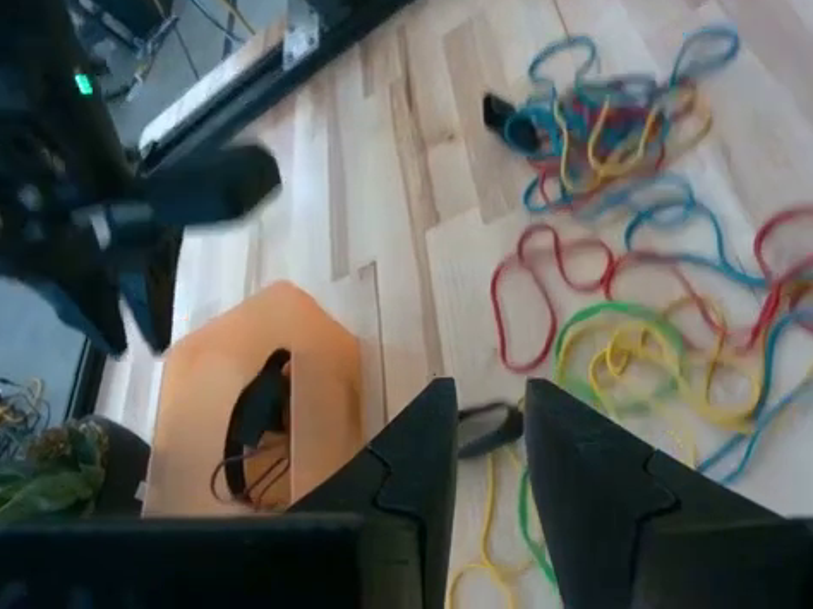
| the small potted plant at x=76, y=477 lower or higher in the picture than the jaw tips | Lower. |
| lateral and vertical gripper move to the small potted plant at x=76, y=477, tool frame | Left by 10.0in; down by 7.0in. |
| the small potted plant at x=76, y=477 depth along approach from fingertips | 8.1in. |
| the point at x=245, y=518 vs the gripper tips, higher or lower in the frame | Lower. |
